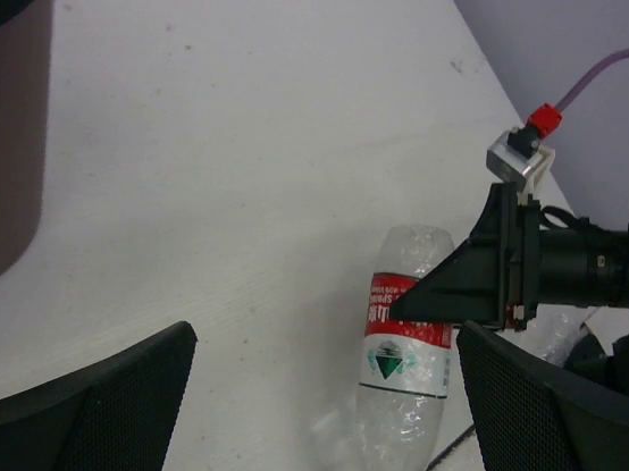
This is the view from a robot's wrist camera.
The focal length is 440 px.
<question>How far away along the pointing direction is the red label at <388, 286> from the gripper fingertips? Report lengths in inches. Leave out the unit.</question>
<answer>5.4</answer>
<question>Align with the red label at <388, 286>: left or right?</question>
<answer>right</answer>
